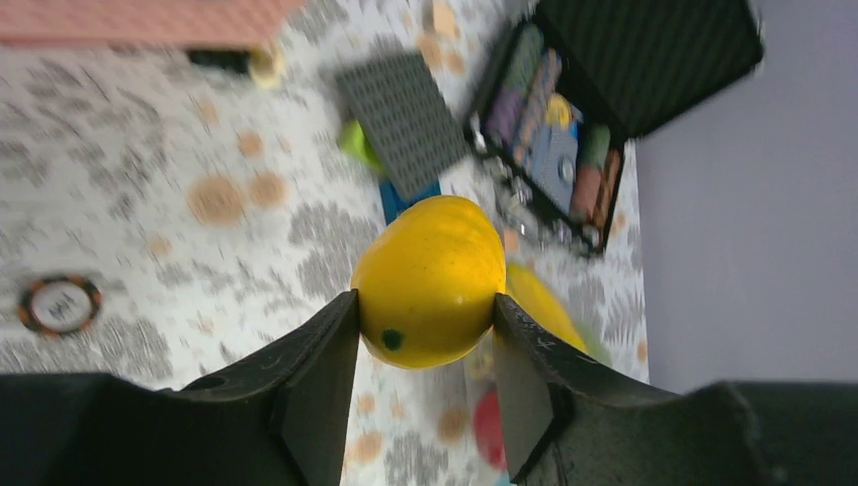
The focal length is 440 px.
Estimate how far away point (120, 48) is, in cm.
29.8
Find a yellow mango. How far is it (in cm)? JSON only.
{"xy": [429, 272], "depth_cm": 13.1}
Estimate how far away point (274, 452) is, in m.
0.066
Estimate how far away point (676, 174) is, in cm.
77.8
